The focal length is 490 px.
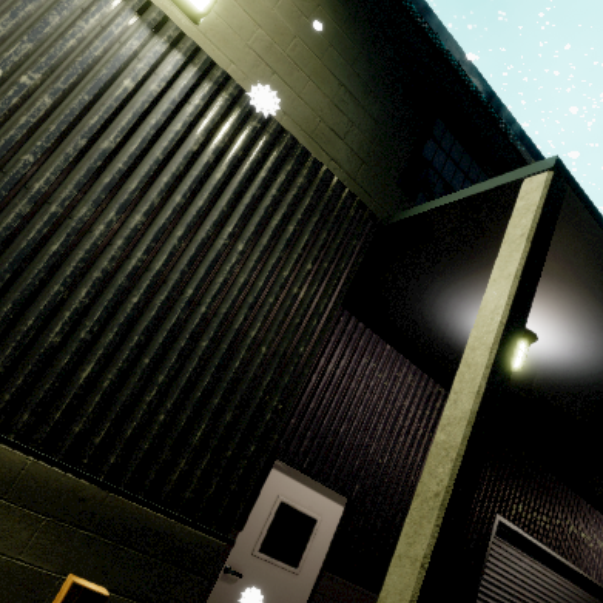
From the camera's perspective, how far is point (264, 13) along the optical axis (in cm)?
484

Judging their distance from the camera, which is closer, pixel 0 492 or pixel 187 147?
pixel 0 492

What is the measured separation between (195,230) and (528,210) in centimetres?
265

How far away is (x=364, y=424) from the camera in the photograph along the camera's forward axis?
7.46 metres

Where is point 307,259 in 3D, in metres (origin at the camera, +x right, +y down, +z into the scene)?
(0.07, -0.40, 4.80)

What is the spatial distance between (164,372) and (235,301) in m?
0.85

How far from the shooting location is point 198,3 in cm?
427

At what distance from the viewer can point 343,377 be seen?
7346mm

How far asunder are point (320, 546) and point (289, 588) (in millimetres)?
667

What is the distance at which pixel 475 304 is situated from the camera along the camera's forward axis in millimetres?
5753

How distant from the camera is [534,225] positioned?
3501mm

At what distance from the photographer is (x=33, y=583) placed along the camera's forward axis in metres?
3.32

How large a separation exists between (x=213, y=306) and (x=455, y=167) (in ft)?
12.9

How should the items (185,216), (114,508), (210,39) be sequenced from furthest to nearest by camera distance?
(210,39) > (185,216) > (114,508)

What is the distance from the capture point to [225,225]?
437 cm

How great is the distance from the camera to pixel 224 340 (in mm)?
4239

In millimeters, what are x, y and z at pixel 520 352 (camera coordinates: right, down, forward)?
(2581, 600, 5703)

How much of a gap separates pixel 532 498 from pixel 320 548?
500 centimetres

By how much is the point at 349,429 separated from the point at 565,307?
3.55 meters

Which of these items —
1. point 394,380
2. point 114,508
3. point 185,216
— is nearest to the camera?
point 114,508

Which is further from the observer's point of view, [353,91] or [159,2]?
[353,91]

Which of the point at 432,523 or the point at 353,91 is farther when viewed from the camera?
the point at 353,91

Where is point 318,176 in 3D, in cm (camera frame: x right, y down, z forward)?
(18, -125, 498)
